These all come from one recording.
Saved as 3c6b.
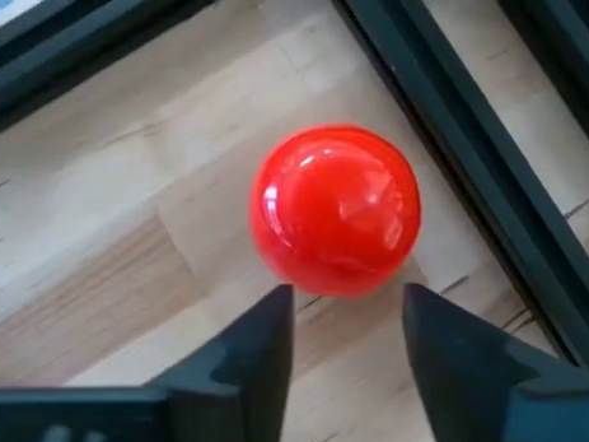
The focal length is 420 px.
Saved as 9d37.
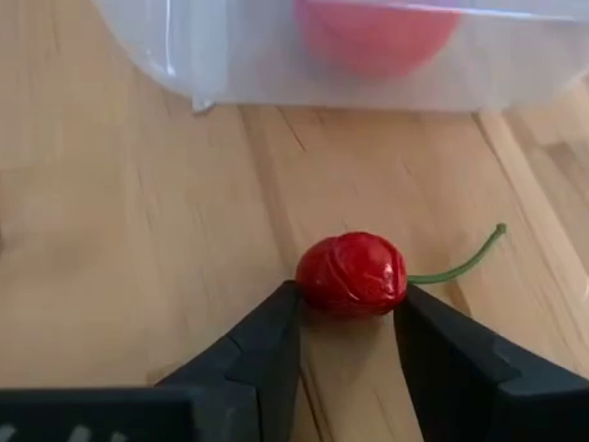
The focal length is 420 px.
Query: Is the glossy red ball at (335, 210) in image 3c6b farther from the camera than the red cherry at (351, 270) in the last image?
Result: Yes.
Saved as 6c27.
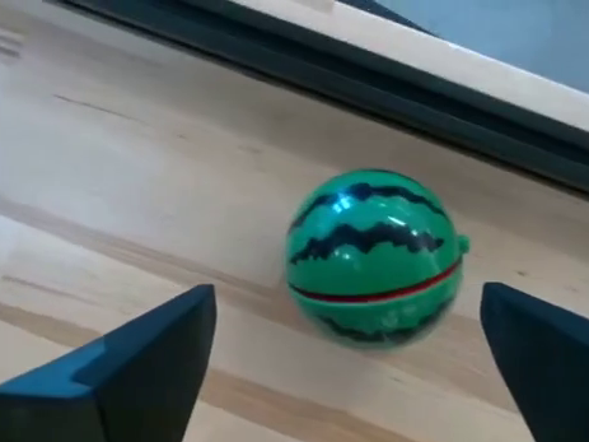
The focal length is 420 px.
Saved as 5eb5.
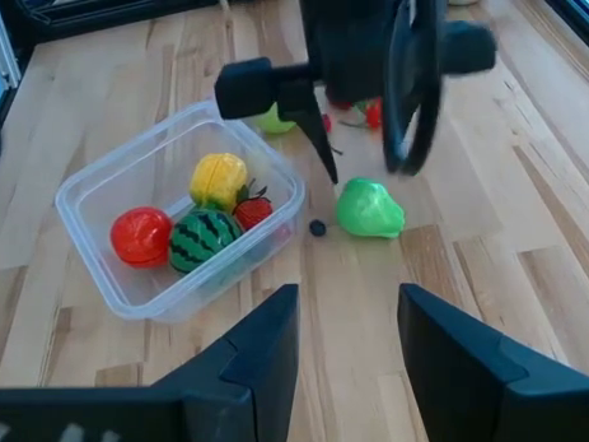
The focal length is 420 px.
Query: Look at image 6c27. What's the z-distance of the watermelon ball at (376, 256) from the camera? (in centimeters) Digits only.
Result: 11.8
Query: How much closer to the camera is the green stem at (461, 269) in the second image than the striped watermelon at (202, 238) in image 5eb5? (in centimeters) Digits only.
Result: 21.1
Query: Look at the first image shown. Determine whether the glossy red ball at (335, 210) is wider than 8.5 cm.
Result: No.
